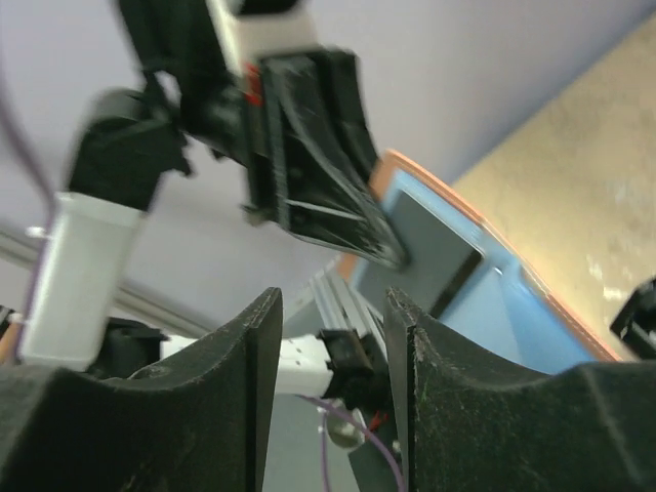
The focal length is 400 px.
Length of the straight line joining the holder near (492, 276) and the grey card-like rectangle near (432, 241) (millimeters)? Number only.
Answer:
34
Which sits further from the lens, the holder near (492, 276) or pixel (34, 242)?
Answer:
pixel (34, 242)
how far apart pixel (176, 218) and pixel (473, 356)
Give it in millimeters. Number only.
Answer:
646
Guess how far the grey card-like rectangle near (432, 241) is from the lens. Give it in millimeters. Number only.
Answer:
199
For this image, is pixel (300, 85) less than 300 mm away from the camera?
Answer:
Yes.
